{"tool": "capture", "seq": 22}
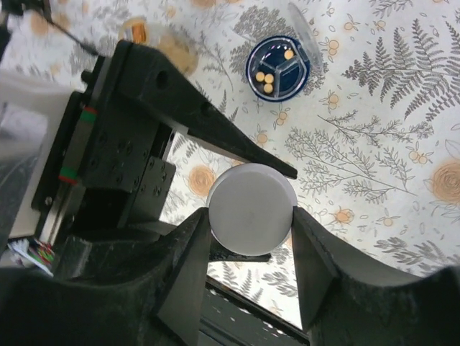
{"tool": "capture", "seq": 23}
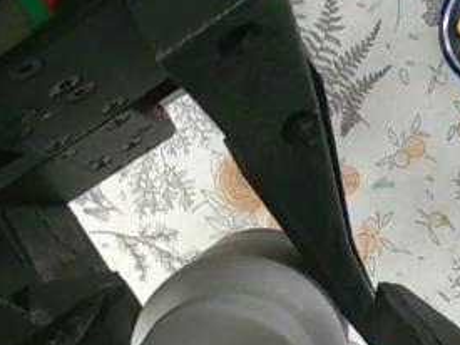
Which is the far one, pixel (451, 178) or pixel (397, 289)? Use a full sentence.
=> Between pixel (451, 178) and pixel (397, 289), the more distant from the lens is pixel (451, 178).
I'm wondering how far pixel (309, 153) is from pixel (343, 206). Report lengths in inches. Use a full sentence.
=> A string stretched from pixel (343, 206) to pixel (309, 153) would measure 1 inch.
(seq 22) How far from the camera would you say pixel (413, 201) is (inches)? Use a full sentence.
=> The distance between the lens and pixel (413, 201) is 13 inches.
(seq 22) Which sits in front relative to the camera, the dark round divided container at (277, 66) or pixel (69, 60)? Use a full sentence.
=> Comparing the dark round divided container at (277, 66) with pixel (69, 60), the nearer to the camera is the dark round divided container at (277, 66).
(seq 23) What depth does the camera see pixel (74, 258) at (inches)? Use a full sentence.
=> The depth of pixel (74, 258) is 7 inches.
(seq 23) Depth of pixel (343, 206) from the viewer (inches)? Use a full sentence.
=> Along the camera's viewing axis, pixel (343, 206) is 6 inches out.
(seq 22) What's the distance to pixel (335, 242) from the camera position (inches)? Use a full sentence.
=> In camera coordinates, pixel (335, 242) has a depth of 4 inches.
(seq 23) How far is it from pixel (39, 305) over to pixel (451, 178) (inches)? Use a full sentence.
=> Going straight from pixel (39, 305) to pixel (451, 178) covers 12 inches.
